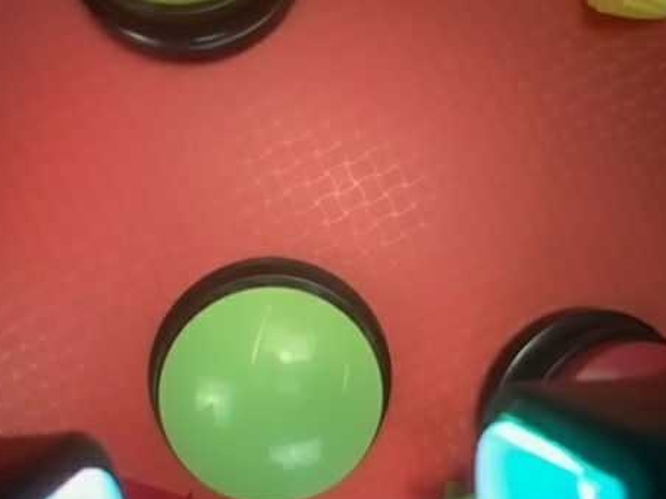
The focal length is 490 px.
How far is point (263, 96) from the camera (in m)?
0.18
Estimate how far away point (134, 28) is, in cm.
16.3
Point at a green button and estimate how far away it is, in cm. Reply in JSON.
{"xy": [270, 396], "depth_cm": 15.0}
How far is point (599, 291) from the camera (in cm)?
19.2
